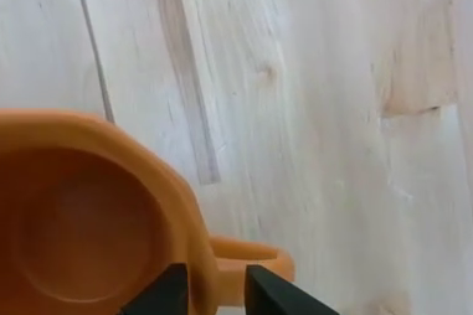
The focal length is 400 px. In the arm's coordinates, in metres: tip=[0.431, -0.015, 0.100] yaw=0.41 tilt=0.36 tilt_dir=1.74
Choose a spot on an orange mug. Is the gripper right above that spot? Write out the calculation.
Orange mug: at (30, 217)
Going straight down, the gripper lands at: (218, 281)
Offset right in the picture ≈ -0.068 m
Offset up in the picture ≈ 0.015 m
Picture right, in the arm's axes = (cos(yaw), sin(yaw)) = (cos(0.41), sin(0.41)) = (0.917, 0.399)
Picture up, in the arm's axes = (-sin(yaw), cos(yaw)) = (-0.399, 0.917)
Move = offset right × picture right + offset up × picture up = -0.068 × (0.917, 0.399) + 0.015 × (-0.399, 0.917) = (-0.068, -0.013) m
Goal = tip + move = (0.431, -0.015) + (-0.068, -0.013) = (0.363, -0.028) m
Distance to move = √((-0.068)² + (-0.013)²) = 0.069 m
Lined up (within 0.02 m)? 0.069 ≥ 0.02, so no
